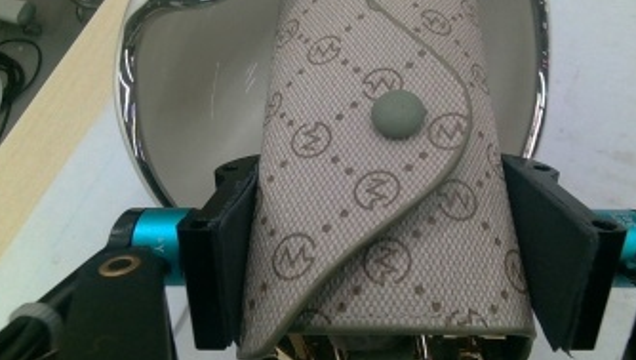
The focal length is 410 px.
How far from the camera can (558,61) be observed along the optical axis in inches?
7.68

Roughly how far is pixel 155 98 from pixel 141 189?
12.0 centimetres

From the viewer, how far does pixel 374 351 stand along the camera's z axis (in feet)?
0.25

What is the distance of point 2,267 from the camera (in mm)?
240

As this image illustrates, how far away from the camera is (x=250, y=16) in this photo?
0.471 feet

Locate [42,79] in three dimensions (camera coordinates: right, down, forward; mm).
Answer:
(-718, -265, 1125)

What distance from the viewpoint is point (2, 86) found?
1.14 meters

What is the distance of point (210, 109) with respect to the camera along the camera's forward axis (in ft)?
0.47

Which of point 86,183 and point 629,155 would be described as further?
point 86,183

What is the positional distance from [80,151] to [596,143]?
274mm

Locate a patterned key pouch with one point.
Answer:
[379,200]

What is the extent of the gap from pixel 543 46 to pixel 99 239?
0.745ft

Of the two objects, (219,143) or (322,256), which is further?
(219,143)

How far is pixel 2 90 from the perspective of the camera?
1141mm

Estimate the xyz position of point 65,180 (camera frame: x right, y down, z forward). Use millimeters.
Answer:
(-145, 0, 246)

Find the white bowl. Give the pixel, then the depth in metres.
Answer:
(189, 96), 0.136 metres

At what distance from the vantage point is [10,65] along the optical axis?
1.16 m

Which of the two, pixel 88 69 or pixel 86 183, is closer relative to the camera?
pixel 86 183

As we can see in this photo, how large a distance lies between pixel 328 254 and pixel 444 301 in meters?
0.02
